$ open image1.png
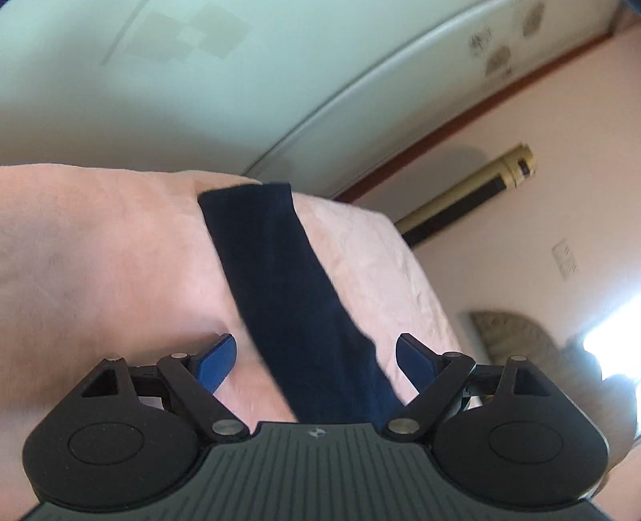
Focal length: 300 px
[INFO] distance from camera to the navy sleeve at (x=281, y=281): 18.4 cm
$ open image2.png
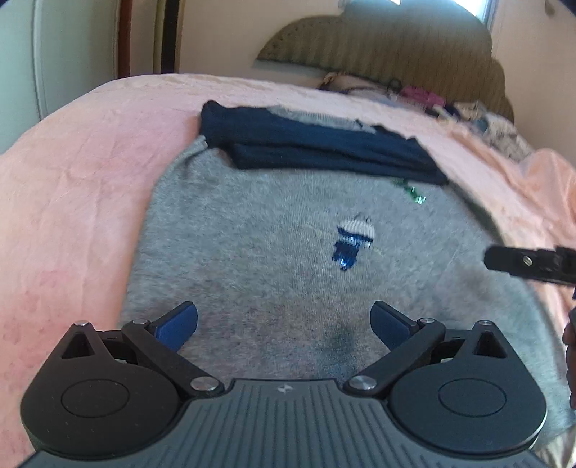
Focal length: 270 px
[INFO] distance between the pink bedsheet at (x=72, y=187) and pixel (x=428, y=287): 33.8 cm
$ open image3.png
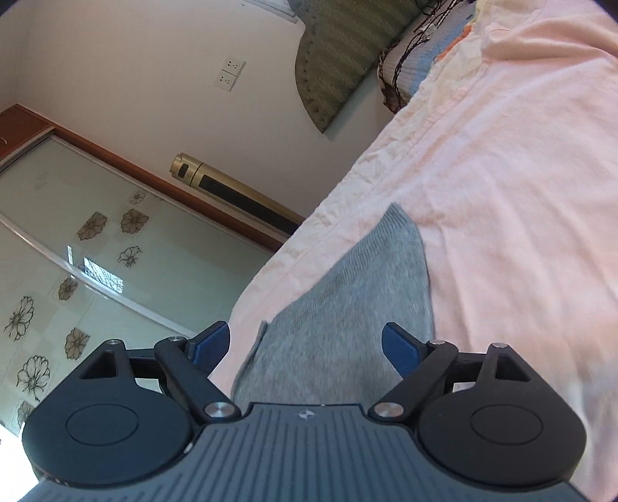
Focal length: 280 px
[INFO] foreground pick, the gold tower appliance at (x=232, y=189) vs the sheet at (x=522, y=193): the sheet
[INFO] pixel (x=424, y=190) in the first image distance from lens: 124.7 cm
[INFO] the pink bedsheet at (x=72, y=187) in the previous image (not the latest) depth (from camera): 20.3 cm
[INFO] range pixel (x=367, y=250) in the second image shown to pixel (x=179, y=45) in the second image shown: 132.7 cm
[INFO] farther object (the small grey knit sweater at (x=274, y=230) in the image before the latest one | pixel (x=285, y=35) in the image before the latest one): pixel (x=285, y=35) in the image before the latest one
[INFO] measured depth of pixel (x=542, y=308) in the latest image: 12.3 cm
